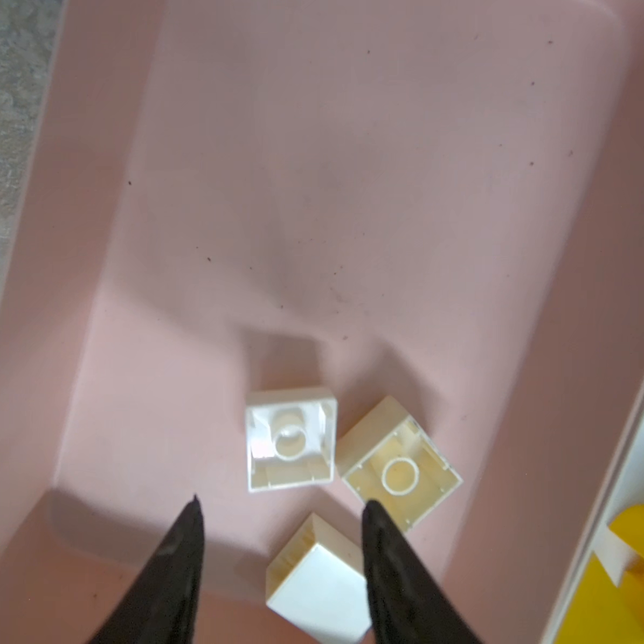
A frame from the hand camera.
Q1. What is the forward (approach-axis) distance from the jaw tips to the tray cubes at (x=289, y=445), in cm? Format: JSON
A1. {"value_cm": 3.9}

